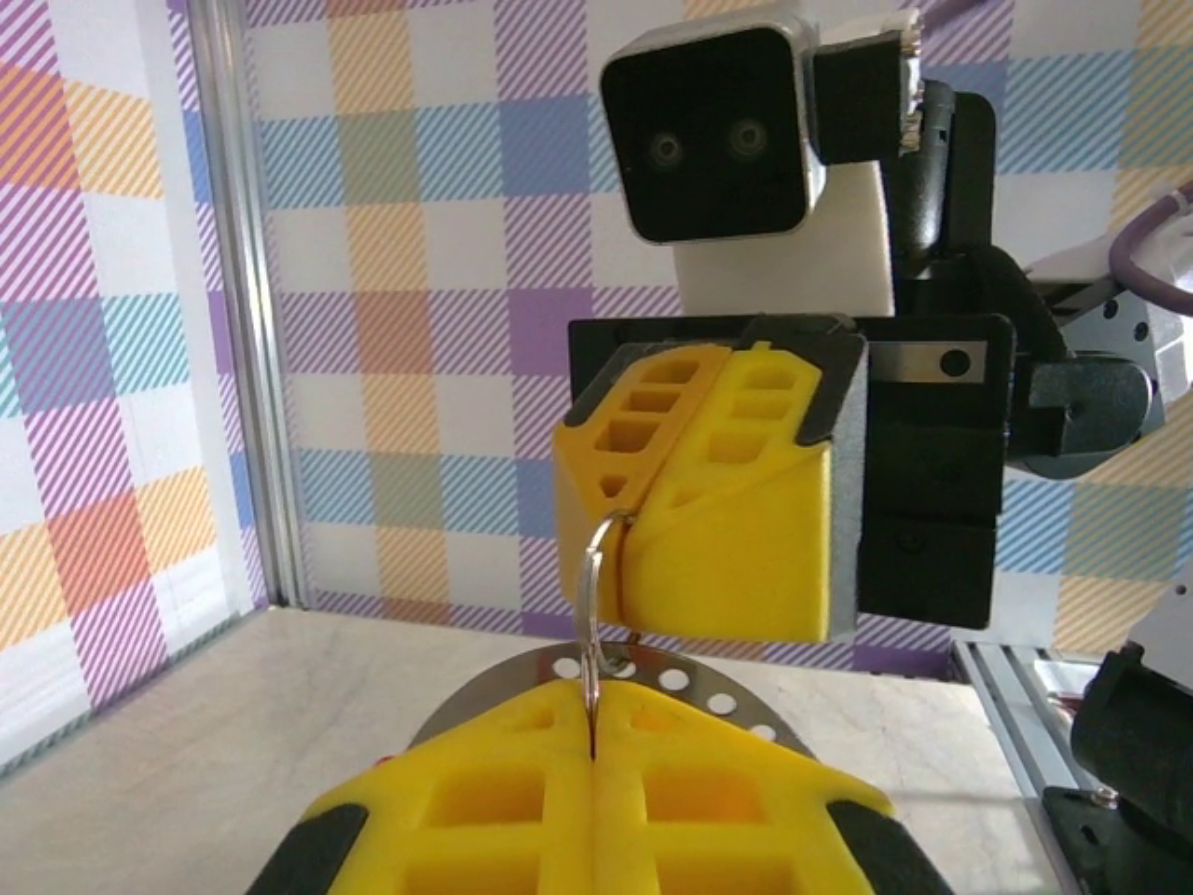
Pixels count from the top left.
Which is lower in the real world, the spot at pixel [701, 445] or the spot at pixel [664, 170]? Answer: spot at pixel [701, 445]
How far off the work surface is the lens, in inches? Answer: 13.9
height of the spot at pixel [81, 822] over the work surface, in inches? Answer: 0.0
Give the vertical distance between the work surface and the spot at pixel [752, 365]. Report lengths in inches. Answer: 13.2
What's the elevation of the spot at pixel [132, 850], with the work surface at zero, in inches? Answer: 0.0
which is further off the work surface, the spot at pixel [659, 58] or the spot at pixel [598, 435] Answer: spot at pixel [659, 58]
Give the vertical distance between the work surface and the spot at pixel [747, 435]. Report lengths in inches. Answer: 12.9
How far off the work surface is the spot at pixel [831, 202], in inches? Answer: 14.5
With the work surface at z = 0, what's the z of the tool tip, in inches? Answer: 11.7
